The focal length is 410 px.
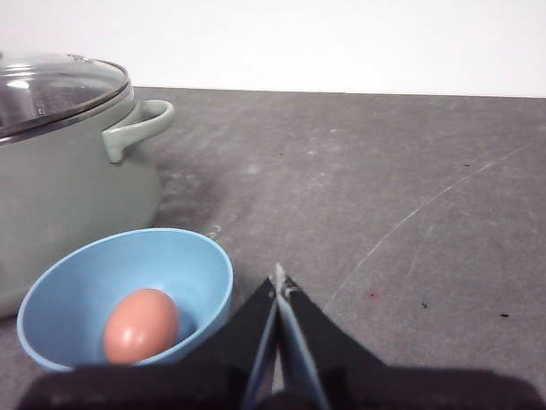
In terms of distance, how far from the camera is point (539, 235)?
356mm

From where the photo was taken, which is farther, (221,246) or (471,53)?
(471,53)

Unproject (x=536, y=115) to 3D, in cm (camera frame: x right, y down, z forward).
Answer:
(39.4, -13.4, 60.6)

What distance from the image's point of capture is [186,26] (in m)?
0.77

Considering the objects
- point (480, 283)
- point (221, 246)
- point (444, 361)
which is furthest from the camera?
point (221, 246)

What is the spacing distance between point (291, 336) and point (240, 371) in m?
0.03

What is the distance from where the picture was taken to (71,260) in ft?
0.88

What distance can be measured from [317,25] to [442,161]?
1.187 feet

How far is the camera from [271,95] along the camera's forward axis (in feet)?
2.50

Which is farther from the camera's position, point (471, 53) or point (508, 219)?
point (471, 53)

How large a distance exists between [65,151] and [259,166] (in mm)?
266

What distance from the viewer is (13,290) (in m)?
0.27

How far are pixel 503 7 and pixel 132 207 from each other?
2.087 feet

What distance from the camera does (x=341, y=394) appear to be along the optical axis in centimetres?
6.0

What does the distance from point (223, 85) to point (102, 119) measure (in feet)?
1.81

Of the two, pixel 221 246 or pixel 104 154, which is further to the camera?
pixel 221 246

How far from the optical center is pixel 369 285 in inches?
12.37

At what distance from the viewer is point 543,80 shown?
66.4 cm

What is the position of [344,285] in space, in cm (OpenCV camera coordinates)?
(5.6, 6.3, 31.6)

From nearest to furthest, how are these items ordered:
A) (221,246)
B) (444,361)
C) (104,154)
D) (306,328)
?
1. (306,328)
2. (444,361)
3. (104,154)
4. (221,246)

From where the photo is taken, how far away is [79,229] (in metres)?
0.28

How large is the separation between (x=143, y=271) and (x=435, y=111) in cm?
52.6

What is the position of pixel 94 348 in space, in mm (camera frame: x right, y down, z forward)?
(-112, 91, 259)
